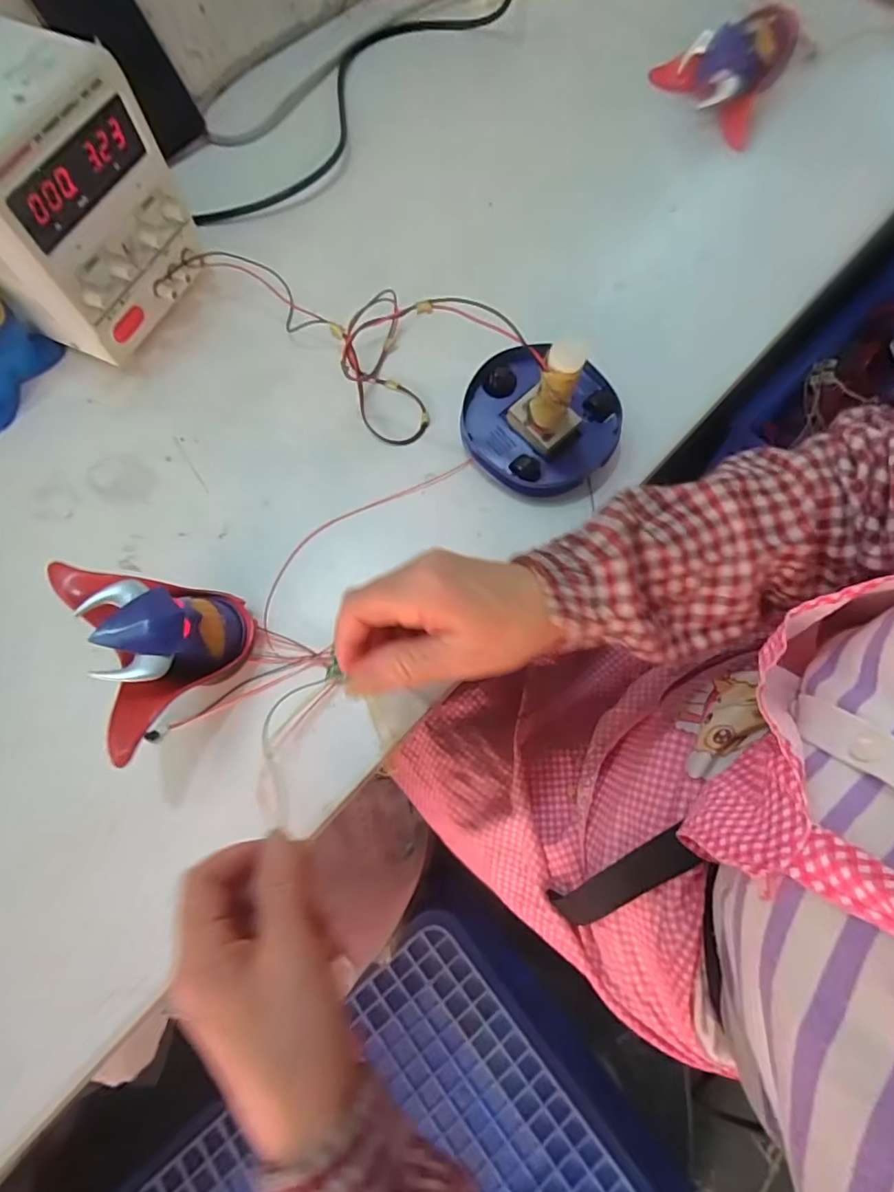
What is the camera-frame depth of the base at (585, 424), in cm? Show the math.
Edge pixels: (459, 422), (622, 422)
True span across the view ≈ 11.6 cm
Span in pixels = 622 − 459 = 163 px
Focal length ≈ 550 px
Distance = focal length × true span ÷ span in pixels = 550 × 11.6 ÷ 163 = 39.1 cm
